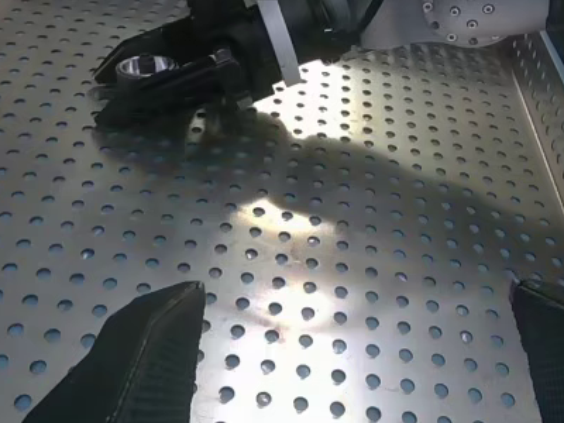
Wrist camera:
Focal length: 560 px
camera range to the spot at pixel (127, 100): 31 centimeters.
Euclidean distance the spot at pixel (401, 144) to the spot at pixel (109, 389): 30 centimeters.
the spot at pixel (143, 282) distance from viewpoint: 24 centimeters.
measured depth of the spot at pixel (106, 340): 8 centimeters.
the spot at pixel (165, 329) depth (from camera): 8 centimeters.
nearer to lens (the spot at pixel (382, 394) / the spot at pixel (109, 389)): The spot at pixel (109, 389).
the spot at pixel (382, 394)–the spot at pixel (106, 340) distance: 16 centimeters.
the spot at pixel (401, 144) depth value: 34 centimeters.
